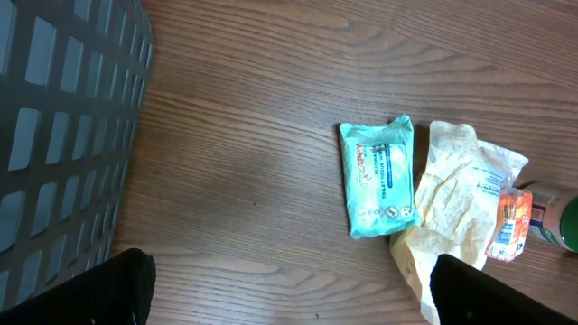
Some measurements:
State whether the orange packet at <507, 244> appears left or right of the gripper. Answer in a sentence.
Relative to my fingers, the orange packet at <507, 244> is on my right.
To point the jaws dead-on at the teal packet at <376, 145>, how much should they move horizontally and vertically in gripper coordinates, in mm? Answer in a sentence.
To center the teal packet at <376, 145> on the tool axis, the gripper moves 89 mm right and 46 mm down.
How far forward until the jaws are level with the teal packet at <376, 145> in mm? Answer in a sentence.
Along where the gripper points, the separation between its tips and the teal packet at <376, 145> is 212 mm.
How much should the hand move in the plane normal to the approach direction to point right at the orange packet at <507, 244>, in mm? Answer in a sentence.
To line the gripper up with the orange packet at <507, 244> in its own frame, it should move 231 mm right and 141 mm down.
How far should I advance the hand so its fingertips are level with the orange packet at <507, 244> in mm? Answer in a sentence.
The along-axis distance from the fingertips to the orange packet at <507, 244> works out to 170 mm.
